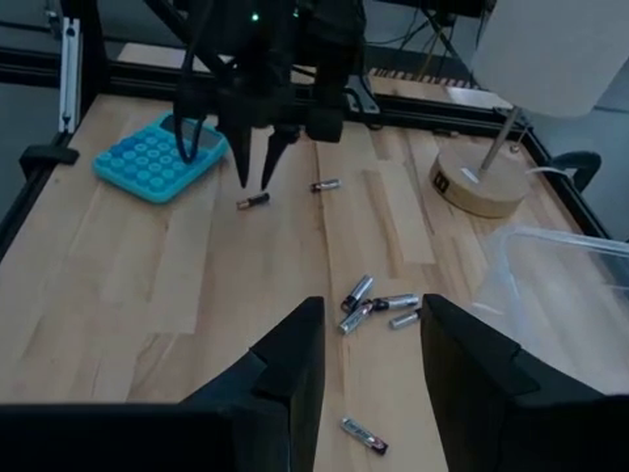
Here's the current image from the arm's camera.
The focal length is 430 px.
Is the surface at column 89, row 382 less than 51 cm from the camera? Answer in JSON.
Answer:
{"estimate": true}
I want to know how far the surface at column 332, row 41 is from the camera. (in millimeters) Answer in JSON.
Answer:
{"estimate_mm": 428}
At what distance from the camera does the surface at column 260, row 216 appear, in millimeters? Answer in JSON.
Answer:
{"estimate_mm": 526}
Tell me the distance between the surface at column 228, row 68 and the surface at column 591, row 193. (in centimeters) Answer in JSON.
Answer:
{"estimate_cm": 248.0}
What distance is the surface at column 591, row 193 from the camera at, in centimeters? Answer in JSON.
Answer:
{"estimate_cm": 229.7}
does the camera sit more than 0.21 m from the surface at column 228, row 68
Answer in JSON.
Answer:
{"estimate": true}
